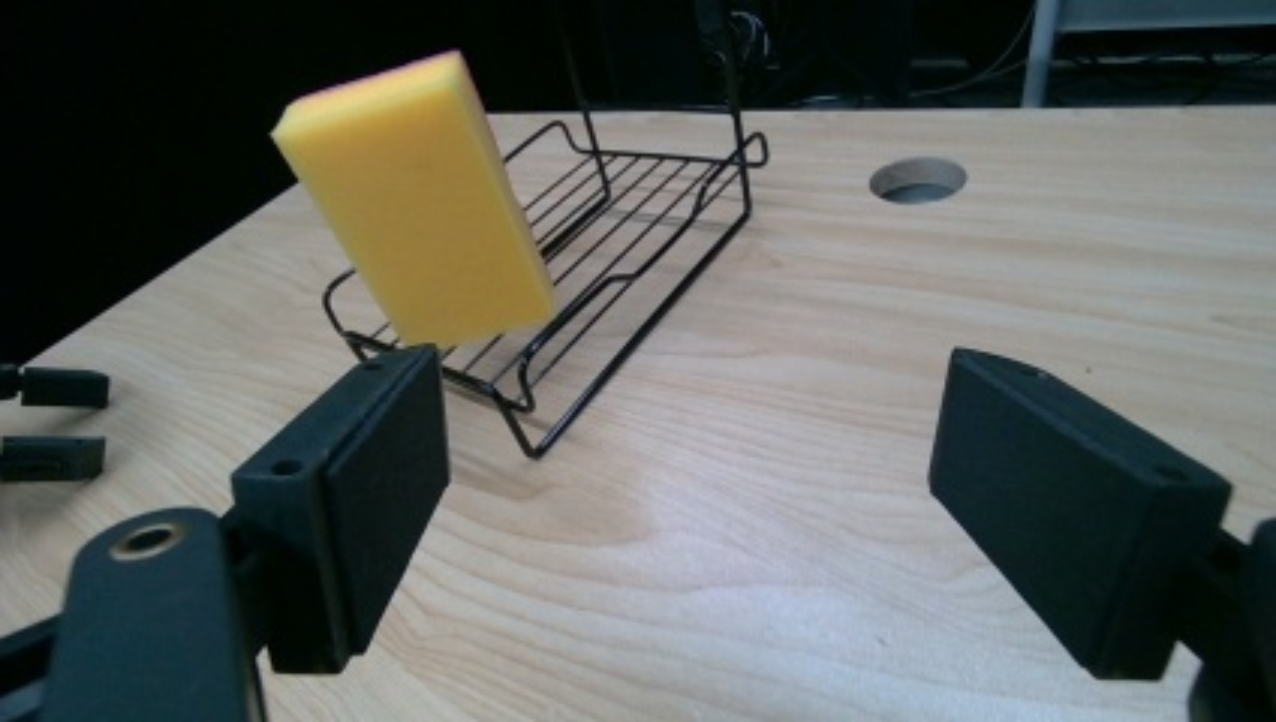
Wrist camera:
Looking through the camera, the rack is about 410 millimeters away.
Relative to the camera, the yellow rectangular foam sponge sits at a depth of 231 millimeters.
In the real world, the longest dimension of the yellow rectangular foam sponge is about 110 millimeters.
